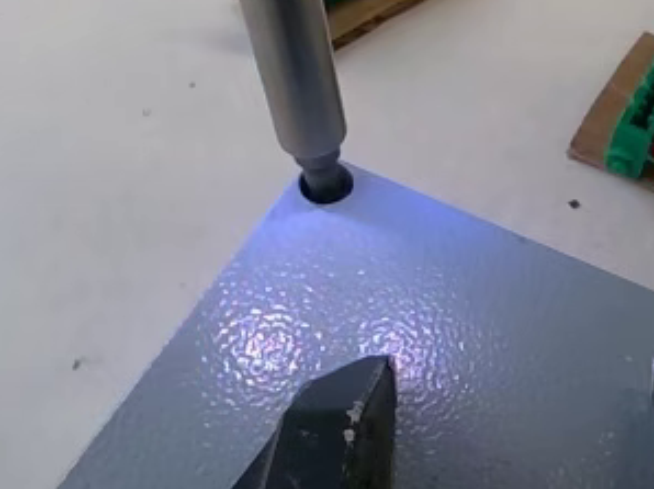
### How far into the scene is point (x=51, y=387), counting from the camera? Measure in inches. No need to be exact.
7

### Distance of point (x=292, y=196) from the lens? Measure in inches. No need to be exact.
5

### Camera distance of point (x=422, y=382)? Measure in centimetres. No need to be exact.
11

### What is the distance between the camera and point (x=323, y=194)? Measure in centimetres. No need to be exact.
12

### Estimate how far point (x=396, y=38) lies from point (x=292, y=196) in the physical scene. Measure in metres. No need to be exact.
0.11

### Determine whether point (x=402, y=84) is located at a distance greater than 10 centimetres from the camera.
Yes

